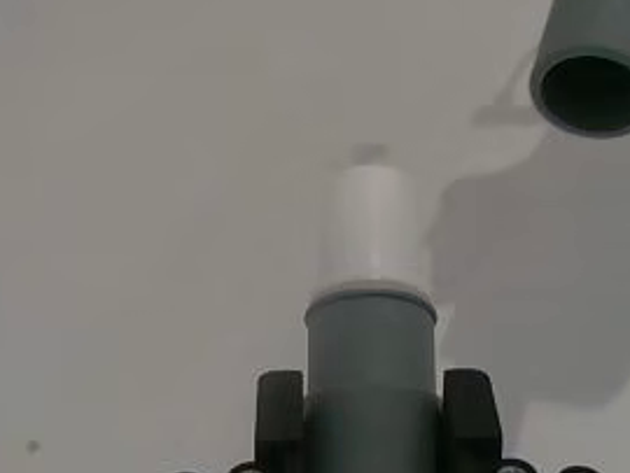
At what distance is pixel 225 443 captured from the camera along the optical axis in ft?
1.100

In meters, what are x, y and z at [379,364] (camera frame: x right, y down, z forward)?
(0.012, 0.024, 0.168)

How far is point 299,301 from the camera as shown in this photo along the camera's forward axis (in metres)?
0.362

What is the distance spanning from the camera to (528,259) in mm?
337

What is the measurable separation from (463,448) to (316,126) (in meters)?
0.276

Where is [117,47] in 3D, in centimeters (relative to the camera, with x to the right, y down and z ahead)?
(-10.8, -10.3, 51.4)

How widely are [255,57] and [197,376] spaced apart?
18.0cm

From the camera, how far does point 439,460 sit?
6.36 inches

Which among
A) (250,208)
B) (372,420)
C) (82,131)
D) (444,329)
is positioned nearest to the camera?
(372,420)

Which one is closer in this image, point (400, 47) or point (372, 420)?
point (372, 420)

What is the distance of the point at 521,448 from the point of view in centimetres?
29.6

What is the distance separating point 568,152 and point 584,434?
0.118 meters

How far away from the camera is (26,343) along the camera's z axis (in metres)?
0.404

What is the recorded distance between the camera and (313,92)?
43.3cm

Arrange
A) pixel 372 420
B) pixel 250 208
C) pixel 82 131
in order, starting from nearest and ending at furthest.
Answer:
pixel 372 420 < pixel 250 208 < pixel 82 131

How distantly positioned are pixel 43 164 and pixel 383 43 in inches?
7.24

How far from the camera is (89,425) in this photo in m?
0.364

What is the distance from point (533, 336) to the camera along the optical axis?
31.8cm

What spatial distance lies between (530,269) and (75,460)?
0.189 m

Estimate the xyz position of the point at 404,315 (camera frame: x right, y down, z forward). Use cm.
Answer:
(1.7, 1.5, 17.4)

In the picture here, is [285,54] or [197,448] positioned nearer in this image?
[197,448]

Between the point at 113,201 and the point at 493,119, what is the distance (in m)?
0.181
